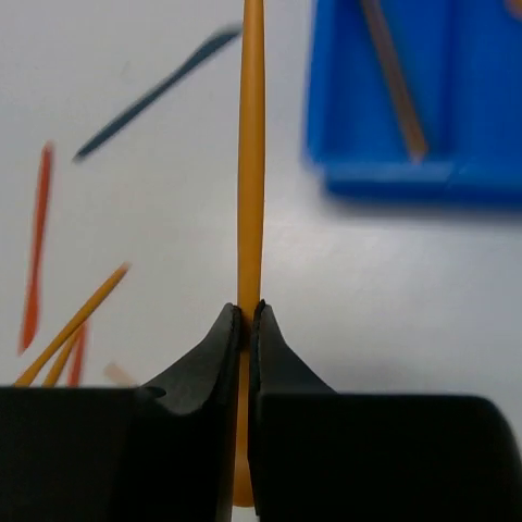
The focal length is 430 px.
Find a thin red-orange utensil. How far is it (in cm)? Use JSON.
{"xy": [32, 309], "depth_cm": 38.2}
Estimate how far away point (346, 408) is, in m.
0.03
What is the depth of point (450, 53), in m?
0.32
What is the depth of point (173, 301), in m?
0.35
